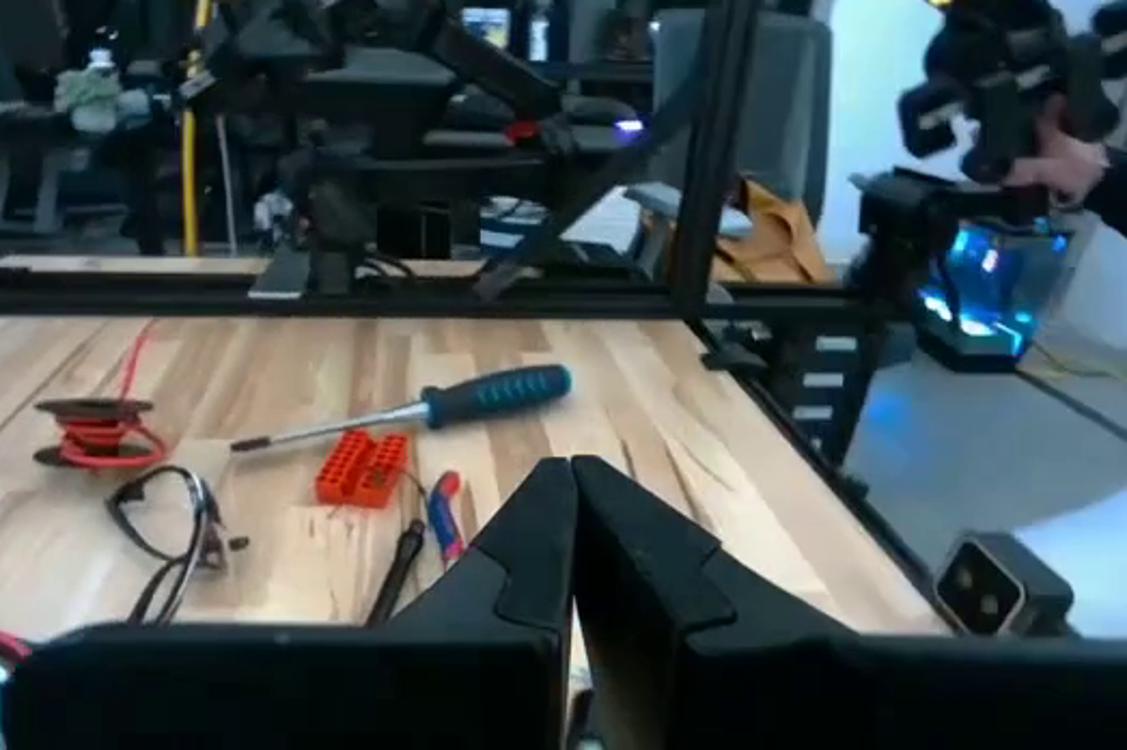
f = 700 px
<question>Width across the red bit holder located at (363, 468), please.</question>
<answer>5.1 cm</answer>
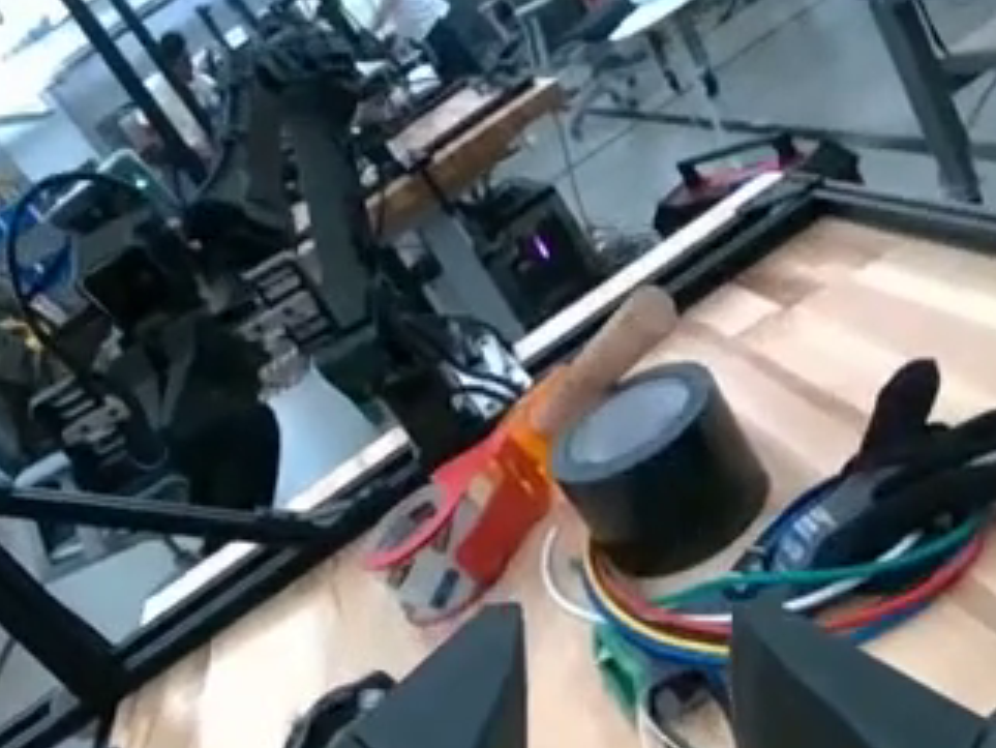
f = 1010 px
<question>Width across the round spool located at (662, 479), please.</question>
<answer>9.6 cm</answer>
